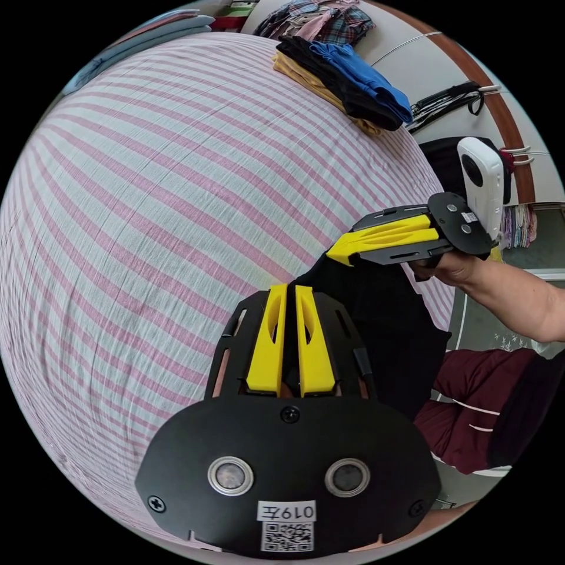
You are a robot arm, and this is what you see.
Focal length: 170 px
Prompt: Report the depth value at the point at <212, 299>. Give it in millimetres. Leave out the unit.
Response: 166

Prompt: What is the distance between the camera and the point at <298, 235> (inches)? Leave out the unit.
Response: 8.0

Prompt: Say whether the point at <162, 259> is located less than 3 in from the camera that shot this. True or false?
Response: False.

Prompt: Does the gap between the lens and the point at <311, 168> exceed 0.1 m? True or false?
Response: True.

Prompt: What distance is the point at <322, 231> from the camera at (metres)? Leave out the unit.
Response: 0.219

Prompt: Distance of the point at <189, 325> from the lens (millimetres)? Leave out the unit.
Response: 156

